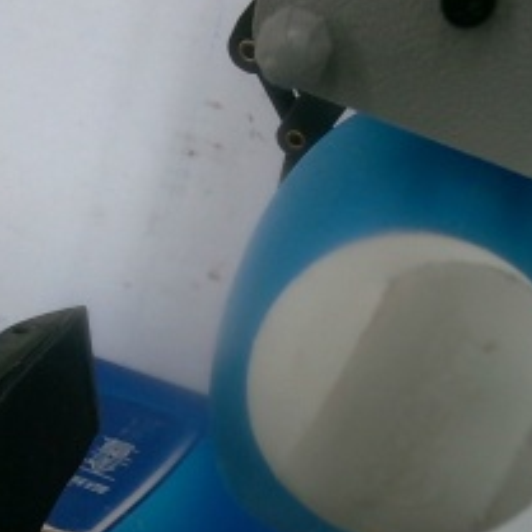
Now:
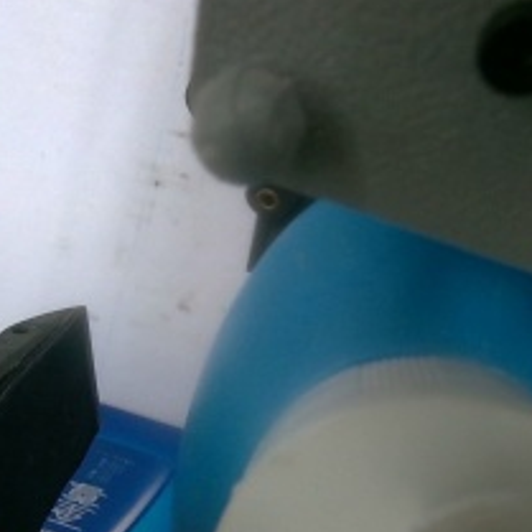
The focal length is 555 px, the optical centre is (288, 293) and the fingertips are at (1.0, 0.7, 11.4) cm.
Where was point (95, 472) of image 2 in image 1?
[126, 430]
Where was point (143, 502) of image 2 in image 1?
[173, 459]
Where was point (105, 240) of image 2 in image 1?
[139, 209]
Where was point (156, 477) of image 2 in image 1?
[186, 438]
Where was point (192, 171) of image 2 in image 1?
[226, 142]
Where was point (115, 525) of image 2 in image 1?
[147, 478]
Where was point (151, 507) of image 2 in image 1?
[180, 464]
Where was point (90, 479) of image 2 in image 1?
[122, 436]
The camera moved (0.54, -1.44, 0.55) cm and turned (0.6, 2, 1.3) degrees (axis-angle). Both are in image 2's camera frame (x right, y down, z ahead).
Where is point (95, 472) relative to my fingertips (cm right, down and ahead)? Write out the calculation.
Match in image 1: (126, 430)
Lens distortion: small
With the camera's turn undone = (126, 430) rotated by (-0.6, -2, -1.3) degrees = (108, 442)
Parallax in y = 442 - 472 = -30 px
Pixels from centre = 442 - 293 = 149 px
Depth = (focal length * move down - pixels from centre * move ahead) / parallax = (555 * (-1.44) - 149 * 0.55) / (-30) = (-799.2 - 81.95) / (-30) = -881.15 / (-30) = 29.4 cm
Right of the camera = (x - centre x) * depth / focal length = (95 - 288) * 29.4 / 555 = -10.2 cm
Down from the camera = (y - centre y) * depth / focal length = (472 - 293) * 29.4 / 555 = 9.5 cm
Offset = (right, down, depth) - fingertips = (-10.2, 9.5, 29.4) - (1.0, 0.7, 11.4) = (-11.2, 8.8, 18.0) cm
Between the fingers? no
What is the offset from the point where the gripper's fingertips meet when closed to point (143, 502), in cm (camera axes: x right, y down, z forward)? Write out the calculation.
Match in image 1: (173, 459)
Lens distortion: small
With the camera's turn undone = (173, 459) rotated by (-0.6, -2, -1.3) degrees = (156, 469)
Parallax in y = 469 - 502 = -33 px
Pixels from centre = 469 - 293 = 176 px
Depth = (focal length * move down - pixels from centre * move ahead) / parallax = (555 * (-1.44) - 176 * 0.55) / (-33) = (-799.2 - 96.8) / (-33) = -896 / (-33) = 27.2 cm
Right of the camera = (x - centre x) * depth / focal length = (143 - 288) * 27.2 / 555 = -7.1 cm
Down from the camera = (y - centre y) * depth / focal length = (502 - 293) * 27.2 / 555 = 10.2 cm
Offset = (right, down, depth) - fingertips = (-7.1, 10.2, 27.2) - (1.0, 0.7, 11.4) = (-8.1, 9.5, 15.8) cm
Between the fingers? no
